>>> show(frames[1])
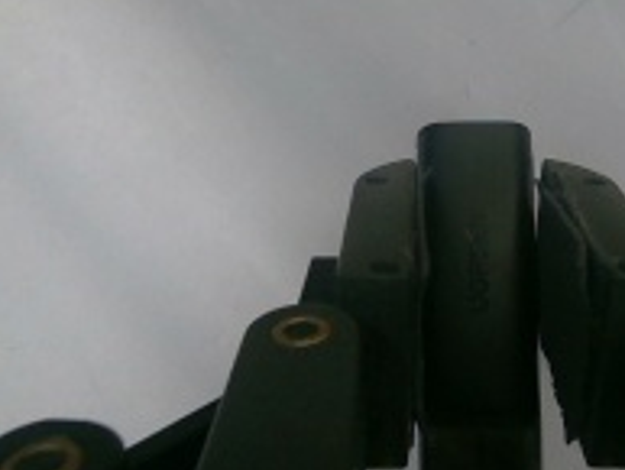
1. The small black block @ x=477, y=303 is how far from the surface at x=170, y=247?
8.0 centimetres
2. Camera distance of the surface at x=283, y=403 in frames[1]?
6.3 centimetres
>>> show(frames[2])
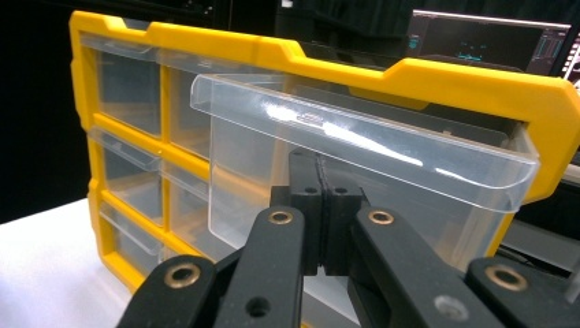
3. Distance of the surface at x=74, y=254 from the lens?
41.2 centimetres
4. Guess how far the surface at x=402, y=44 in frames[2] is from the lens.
146.6 centimetres
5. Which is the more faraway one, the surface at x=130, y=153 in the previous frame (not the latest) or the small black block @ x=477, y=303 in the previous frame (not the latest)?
the surface at x=130, y=153 in the previous frame (not the latest)
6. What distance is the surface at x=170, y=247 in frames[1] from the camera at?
15.3 centimetres
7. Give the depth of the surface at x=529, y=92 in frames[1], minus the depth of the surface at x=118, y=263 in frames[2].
-22.0 centimetres
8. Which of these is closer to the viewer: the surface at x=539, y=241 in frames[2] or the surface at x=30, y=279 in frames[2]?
the surface at x=30, y=279 in frames[2]
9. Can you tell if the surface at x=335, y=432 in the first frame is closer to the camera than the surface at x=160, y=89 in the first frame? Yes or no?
yes
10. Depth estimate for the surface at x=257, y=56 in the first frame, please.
16.9 centimetres
